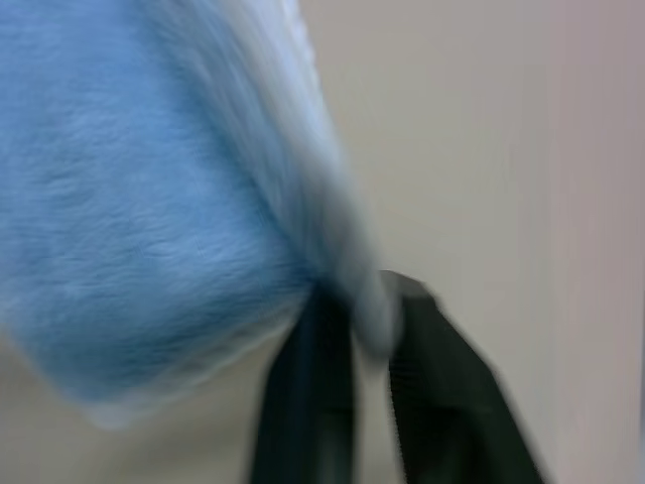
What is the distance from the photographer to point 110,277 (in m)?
0.083

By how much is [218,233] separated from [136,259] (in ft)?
0.059

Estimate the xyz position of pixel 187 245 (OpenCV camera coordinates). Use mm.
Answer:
(-29, 1, 88)

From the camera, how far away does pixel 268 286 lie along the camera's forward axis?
0.094 metres

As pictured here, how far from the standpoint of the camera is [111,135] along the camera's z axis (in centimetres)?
8.2

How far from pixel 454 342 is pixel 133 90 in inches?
3.17

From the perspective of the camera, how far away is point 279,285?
9.4 centimetres

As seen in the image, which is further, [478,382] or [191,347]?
[191,347]

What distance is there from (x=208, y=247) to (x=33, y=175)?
0.038 metres

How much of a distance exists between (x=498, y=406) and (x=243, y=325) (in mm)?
56

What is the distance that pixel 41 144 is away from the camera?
0.080 metres

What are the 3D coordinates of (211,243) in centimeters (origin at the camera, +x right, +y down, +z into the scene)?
(-2.4, 0.0, 9.0)

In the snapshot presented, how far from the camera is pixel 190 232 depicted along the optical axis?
88 mm

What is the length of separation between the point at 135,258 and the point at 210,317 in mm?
21

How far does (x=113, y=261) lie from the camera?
0.084 meters

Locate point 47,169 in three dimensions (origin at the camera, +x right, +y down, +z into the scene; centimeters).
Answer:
(-5.5, -1.5, 8.1)

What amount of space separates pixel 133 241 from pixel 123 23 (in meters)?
0.045

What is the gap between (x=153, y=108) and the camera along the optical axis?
0.083 metres

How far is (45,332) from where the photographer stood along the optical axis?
0.271 feet
